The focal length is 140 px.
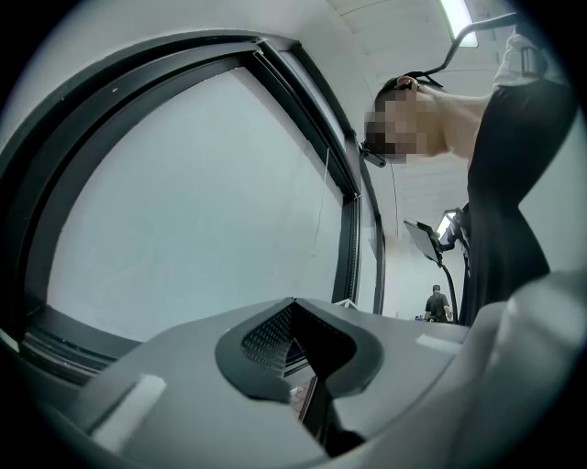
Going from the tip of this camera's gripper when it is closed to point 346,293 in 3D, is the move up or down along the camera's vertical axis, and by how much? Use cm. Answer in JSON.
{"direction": "down", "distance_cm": 23.3}

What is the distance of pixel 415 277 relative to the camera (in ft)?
7.707

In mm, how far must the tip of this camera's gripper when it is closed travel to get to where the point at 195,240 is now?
210

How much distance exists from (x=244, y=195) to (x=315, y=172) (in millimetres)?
385

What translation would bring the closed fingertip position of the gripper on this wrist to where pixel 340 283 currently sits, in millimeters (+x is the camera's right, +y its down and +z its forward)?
(224, 190, 524)

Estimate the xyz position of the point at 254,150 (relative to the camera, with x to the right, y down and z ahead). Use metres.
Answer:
(-0.103, -0.223, 0.330)

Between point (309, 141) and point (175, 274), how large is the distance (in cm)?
65.5

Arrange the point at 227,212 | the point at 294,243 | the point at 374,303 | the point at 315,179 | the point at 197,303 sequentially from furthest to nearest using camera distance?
the point at 374,303
the point at 315,179
the point at 294,243
the point at 227,212
the point at 197,303

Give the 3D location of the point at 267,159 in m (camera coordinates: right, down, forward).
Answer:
(-0.074, -0.213, 0.365)

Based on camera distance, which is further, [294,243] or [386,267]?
[386,267]

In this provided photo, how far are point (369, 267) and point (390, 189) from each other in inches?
49.58

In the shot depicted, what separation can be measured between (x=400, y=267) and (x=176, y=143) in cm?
360.8

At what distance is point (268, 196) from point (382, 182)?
6.713ft

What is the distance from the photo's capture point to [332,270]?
0.633 metres

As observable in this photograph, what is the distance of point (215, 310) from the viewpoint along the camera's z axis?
0.224m

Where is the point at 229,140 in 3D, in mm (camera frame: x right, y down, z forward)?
(-149, -220, 273)

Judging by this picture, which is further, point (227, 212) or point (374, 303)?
point (374, 303)

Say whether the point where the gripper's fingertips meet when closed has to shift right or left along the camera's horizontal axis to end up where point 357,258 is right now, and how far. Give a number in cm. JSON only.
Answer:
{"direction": "right", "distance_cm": 32.0}

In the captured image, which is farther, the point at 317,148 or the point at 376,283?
the point at 376,283

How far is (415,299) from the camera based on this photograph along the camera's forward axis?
2198mm

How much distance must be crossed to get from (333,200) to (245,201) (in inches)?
20.33

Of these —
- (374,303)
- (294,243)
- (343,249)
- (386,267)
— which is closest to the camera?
(294,243)

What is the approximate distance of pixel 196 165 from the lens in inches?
8.56

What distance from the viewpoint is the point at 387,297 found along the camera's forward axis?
2431 millimetres

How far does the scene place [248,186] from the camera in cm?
31.2

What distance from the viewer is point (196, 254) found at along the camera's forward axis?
0.212m

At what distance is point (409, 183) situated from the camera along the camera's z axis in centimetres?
161.7
